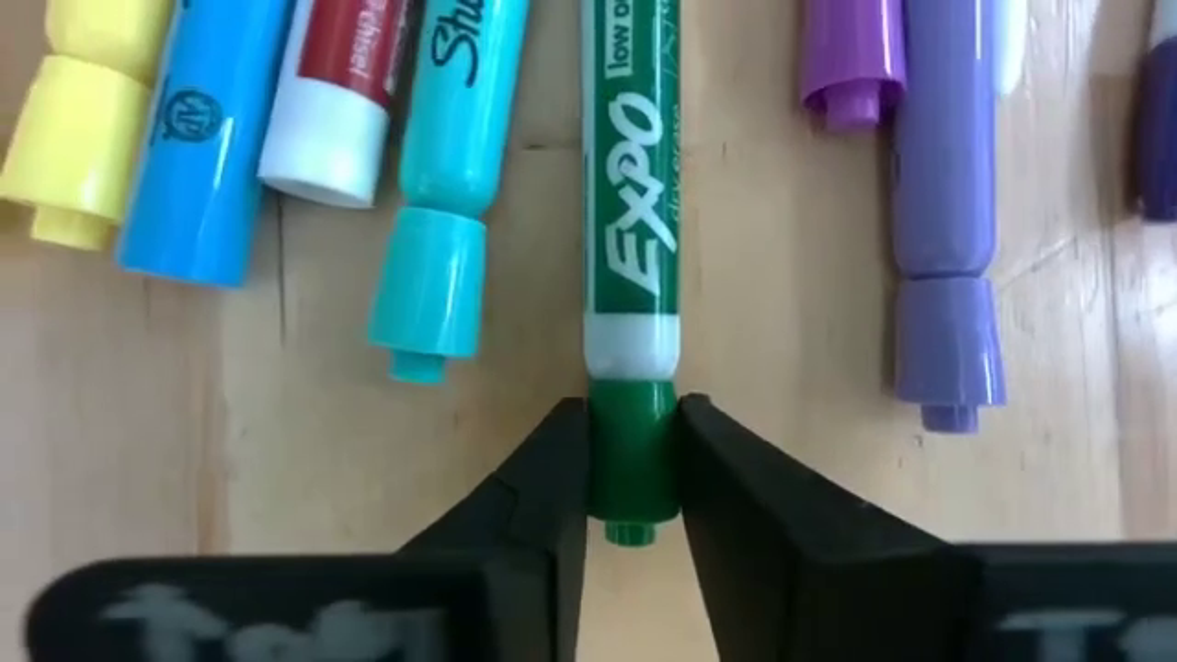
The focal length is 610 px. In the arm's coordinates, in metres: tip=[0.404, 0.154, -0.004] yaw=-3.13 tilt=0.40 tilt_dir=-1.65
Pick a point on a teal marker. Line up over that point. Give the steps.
Teal marker: pixel (444, 175)
Spot straight below the gripper: (644, 433)
Offset right in the picture: about -0.034 m
Offset up in the picture: about 0.043 m
Picture right, in the arm's axes = (cos(yaw), sin(yaw)) = (cos(-3.13), sin(-3.13)) = (-1.000, -0.012)
Picture up, in the arm's axes = (-sin(yaw), cos(yaw)) = (0.012, -1.000)
Move = offset right * picture right + offset up * picture up = -0.034 * (-1.000, -0.012) + 0.043 * (0.012, -1.000) = (0.035, -0.043) m
New position = tip + move = (0.404, 0.154) + (0.035, -0.043) = (0.439, 0.111) m
Distance to move = sqrt(0.035^2 + (-0.043)^2) = 0.055 m
Lined up before the move (within 0.02 m)? 0.055 >= 0.02, so no
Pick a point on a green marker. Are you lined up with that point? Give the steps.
Green marker: pixel (629, 276)
Spot straight below the gripper: (644, 433)
Offset right in the picture: about -0.005 m
Offset up in the picture: about 0.026 m
Picture right, in the arm's axes = (cos(yaw), sin(yaw)) = (cos(-3.13), sin(-3.13)) = (-1.000, -0.012)
Picture up, in the arm's axes = (-sin(yaw), cos(yaw)) = (0.012, -1.000)
Move = offset right * picture right + offset up * picture up = -0.005 * (-1.000, -0.012) + 0.026 * (0.012, -1.000) = (0.005, -0.026) m
New position = tip + move = (0.404, 0.154) + (0.005, -0.026) = (0.409, 0.128) m
Distance to move = sqrt(0.005^2 + (-0.026)^2) = 0.026 m
Lined up (within 0.02 m)? 0.026 >= 0.02, so no
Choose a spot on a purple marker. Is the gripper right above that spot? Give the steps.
Purple marker: pixel (948, 205)
Spot straight below the gripper: (644, 433)
Offset right in the picture: about 0.052 m
Offset up in the picture: about 0.040 m
Picture right, in the arm's axes = (cos(yaw), sin(yaw)) = (cos(-3.13), sin(-3.13)) = (-1.000, -0.012)
Picture up, in the arm's axes = (-sin(yaw), cos(yaw)) = (0.012, -1.000)
Move = offset right * picture right + offset up * picture up = 0.052 * (-1.000, -0.012) + 0.040 * (0.012, -1.000) = (-0.052, -0.041) m
New position = tip + move = (0.404, 0.154) + (-0.052, -0.041) = (0.352, 0.113) m
Distance to move = sqrt((-0.052)^2 + (-0.041)^2) = 0.066 m
Lined up (within 0.02 m)? 0.066 >= 0.02, so no
